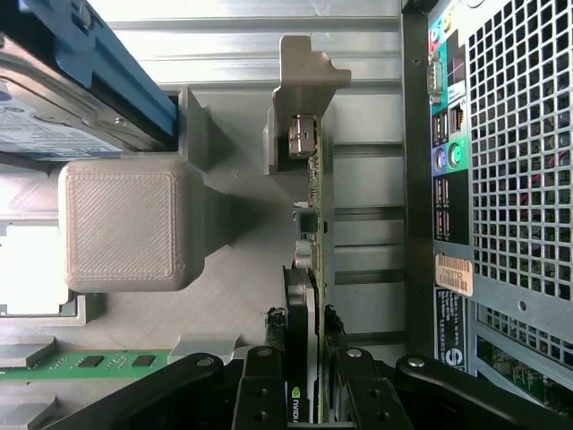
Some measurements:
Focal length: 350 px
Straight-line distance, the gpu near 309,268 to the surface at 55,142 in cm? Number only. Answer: 12.5
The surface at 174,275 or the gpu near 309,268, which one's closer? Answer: surface at 174,275
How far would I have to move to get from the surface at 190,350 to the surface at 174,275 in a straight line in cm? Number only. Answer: 14.1
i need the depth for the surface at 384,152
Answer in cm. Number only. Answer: 22.3
